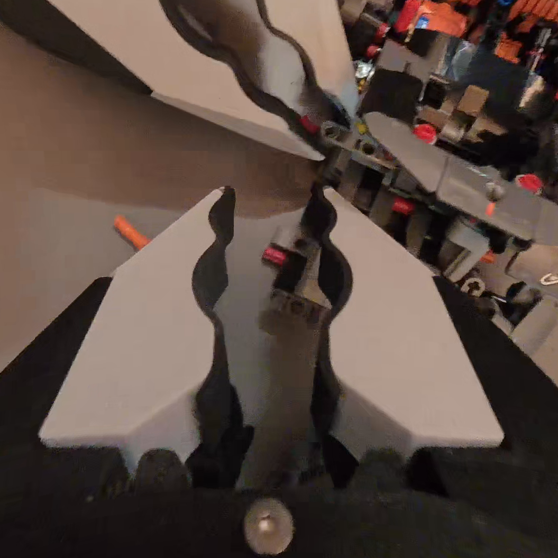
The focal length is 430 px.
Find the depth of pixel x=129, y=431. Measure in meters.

0.066

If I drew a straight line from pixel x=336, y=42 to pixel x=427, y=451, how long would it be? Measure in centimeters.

11.5

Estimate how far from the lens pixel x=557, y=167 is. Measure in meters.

0.117

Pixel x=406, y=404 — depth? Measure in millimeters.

70

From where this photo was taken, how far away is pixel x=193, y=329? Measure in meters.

0.082

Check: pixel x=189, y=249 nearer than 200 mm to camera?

yes

